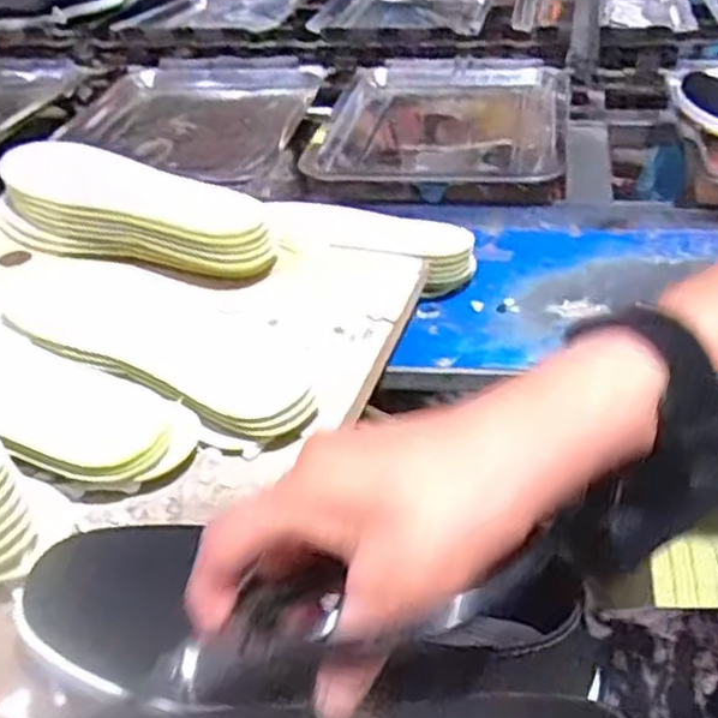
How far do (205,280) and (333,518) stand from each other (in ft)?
1.50

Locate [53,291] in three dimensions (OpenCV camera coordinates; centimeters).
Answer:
(-23.4, -5.0, 70.8)

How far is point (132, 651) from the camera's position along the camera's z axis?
39.1cm

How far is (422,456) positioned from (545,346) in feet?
1.36

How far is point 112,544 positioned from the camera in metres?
0.42

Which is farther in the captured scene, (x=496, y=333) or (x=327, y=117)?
(x=327, y=117)

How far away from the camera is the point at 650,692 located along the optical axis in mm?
479

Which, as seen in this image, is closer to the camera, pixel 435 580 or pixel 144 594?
pixel 435 580

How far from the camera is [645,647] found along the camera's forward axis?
0.50 metres

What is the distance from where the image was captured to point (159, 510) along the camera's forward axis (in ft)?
1.62

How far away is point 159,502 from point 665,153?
86.1cm

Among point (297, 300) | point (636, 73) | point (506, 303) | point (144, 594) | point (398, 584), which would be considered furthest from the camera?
point (636, 73)

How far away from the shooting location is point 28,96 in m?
1.28

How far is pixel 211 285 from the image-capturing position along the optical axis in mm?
686

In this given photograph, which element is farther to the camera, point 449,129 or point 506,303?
point 449,129

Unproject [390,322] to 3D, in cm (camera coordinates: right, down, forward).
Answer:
(2.6, -2.6, 63.9)

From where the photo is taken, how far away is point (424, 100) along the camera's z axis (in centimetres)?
113.4

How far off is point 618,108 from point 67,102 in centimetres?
76.2

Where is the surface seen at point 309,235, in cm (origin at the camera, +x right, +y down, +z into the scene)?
(-3.9, -10.4, 74.5)

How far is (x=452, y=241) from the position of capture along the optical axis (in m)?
0.74

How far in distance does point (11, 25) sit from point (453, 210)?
0.99m

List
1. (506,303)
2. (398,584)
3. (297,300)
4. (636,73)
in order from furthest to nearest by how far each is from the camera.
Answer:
(636,73) → (506,303) → (297,300) → (398,584)

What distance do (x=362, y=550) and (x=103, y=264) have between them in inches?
20.40
